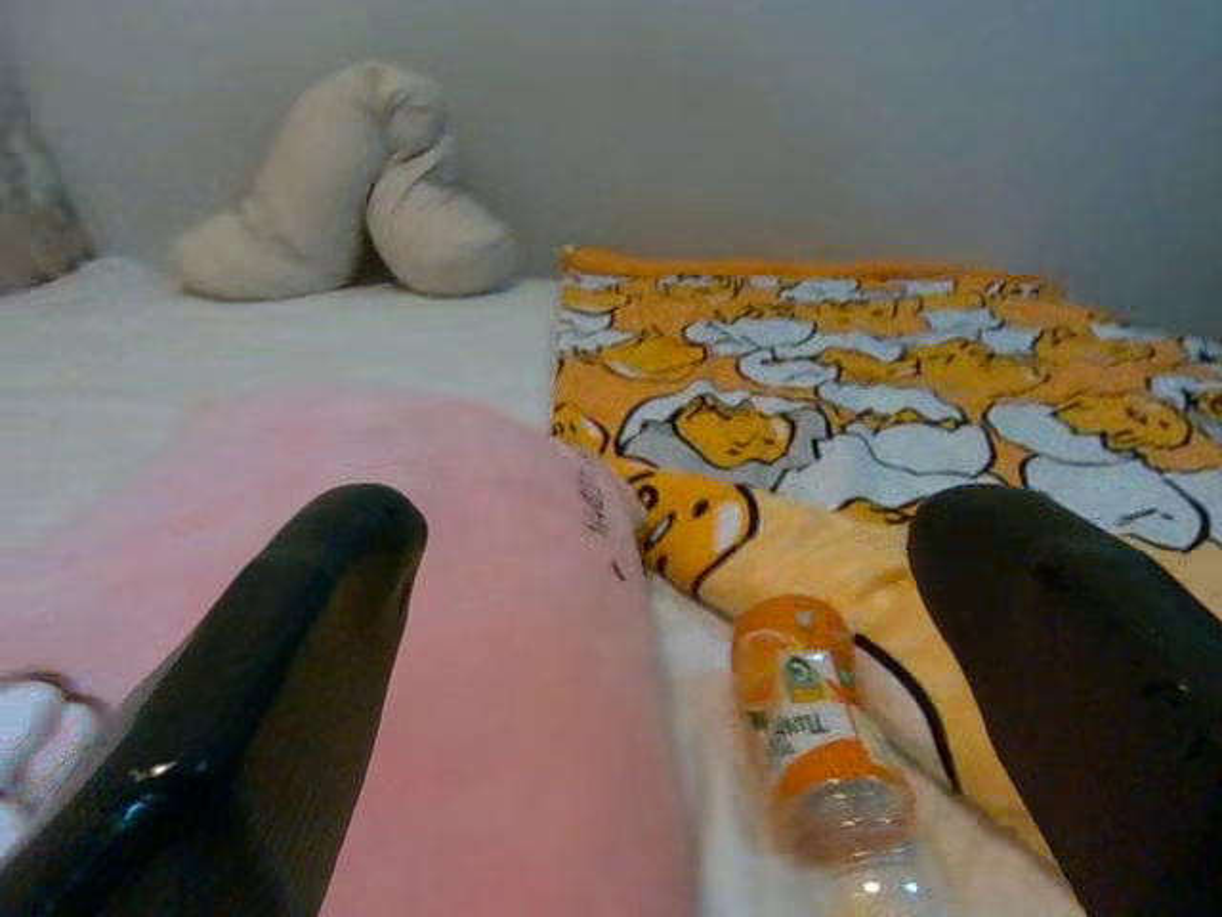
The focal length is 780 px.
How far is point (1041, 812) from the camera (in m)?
0.08
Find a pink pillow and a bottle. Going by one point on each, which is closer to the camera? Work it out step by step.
Pink pillow: at (520, 793), depth ≈ 18.8 cm
Bottle: at (842, 801), depth ≈ 28.1 cm
Compare the depths: 18.8 < 28.1
Closer to the camera: pink pillow
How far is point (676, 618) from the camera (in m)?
0.43
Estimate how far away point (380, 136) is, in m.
1.05
